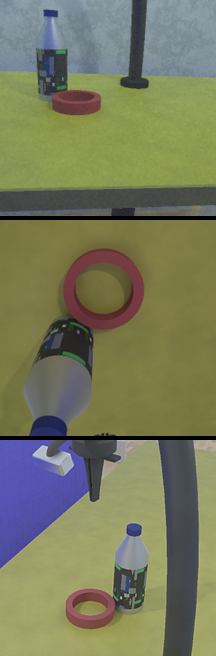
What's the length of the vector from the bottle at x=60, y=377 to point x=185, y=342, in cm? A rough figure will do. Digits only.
22
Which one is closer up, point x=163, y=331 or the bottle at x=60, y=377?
bottle at x=60, y=377
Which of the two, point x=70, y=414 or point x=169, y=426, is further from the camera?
point x=169, y=426
